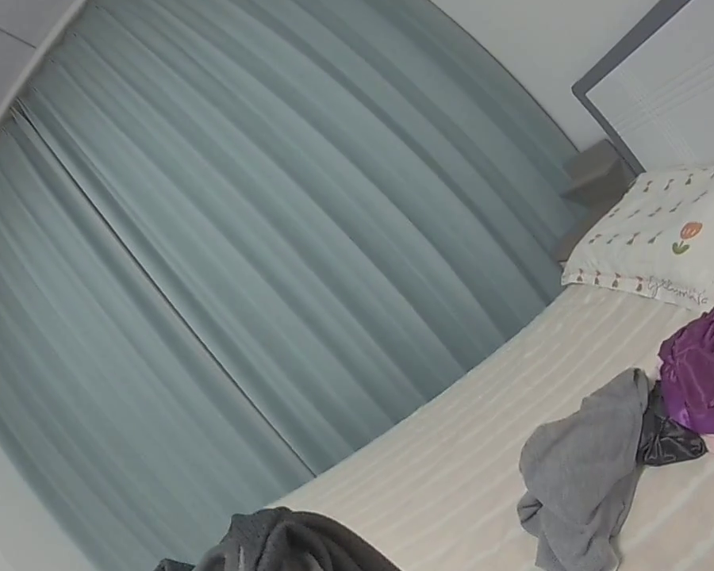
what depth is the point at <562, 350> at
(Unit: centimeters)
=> 99.1 cm.
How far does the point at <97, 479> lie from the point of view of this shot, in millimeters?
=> 1772 mm.
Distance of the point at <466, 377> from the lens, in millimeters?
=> 1296 mm.
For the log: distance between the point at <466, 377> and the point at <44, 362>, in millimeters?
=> 2069 mm.
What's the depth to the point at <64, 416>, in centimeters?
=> 177.0 cm.
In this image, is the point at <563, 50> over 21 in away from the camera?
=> Yes.
